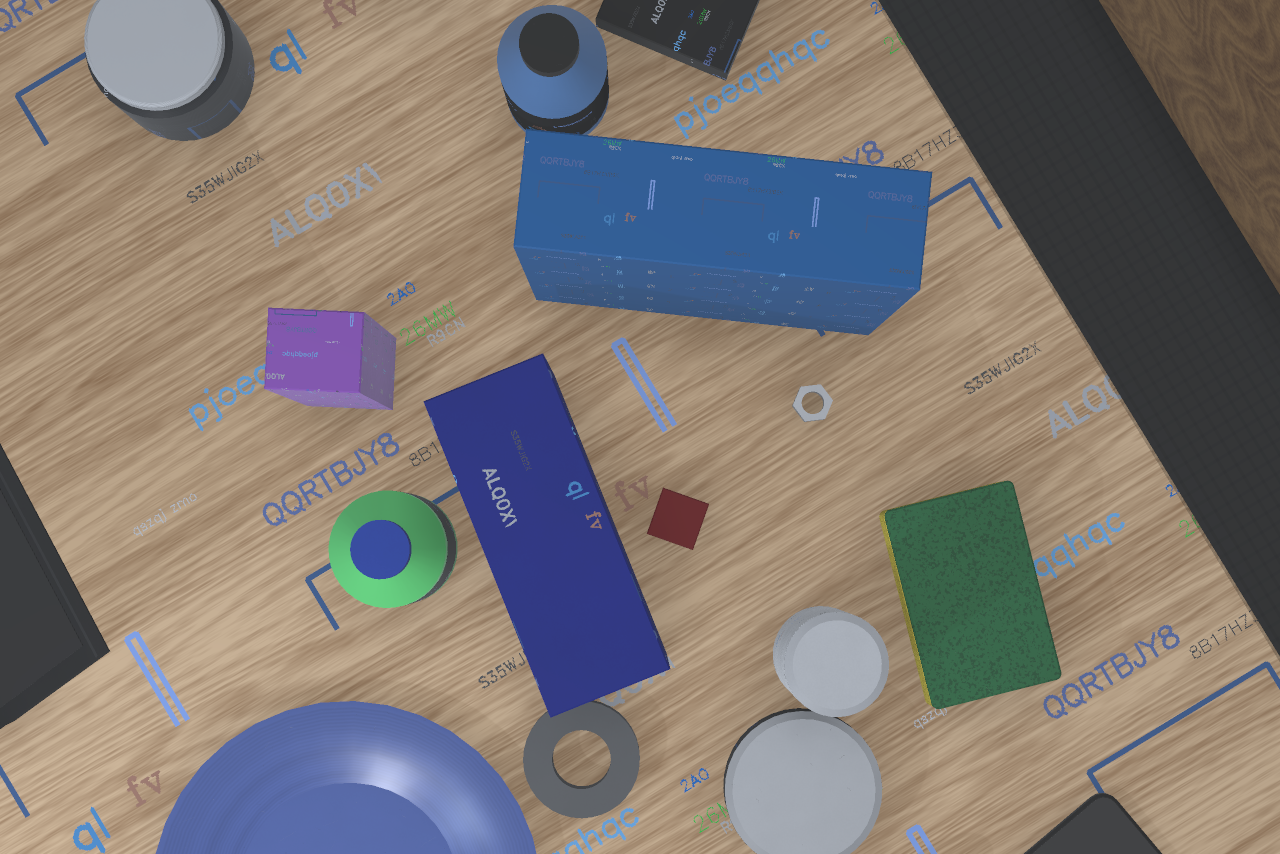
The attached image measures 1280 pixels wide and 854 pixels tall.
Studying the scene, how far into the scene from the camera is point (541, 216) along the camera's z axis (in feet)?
4.28

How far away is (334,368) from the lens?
141.1 centimetres

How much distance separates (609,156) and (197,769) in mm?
480

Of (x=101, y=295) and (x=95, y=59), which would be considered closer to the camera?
(x=95, y=59)

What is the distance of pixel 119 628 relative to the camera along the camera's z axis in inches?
62.76

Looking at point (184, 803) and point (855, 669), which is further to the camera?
point (184, 803)

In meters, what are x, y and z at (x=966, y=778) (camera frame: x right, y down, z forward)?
(0.180, 0.193, 1.591)

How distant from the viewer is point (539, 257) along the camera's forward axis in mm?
1345

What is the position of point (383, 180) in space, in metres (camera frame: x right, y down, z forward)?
(-0.142, -0.137, 1.604)

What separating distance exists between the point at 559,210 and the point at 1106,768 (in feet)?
1.64

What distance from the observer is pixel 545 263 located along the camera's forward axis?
1.37m

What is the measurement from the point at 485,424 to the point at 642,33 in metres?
0.29

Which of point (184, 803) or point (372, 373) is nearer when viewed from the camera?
point (372, 373)

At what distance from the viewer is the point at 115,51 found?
4.901 ft

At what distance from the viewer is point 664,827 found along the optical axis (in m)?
1.59

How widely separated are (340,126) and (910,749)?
18.38 inches

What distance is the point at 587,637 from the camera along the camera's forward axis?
1.40 meters
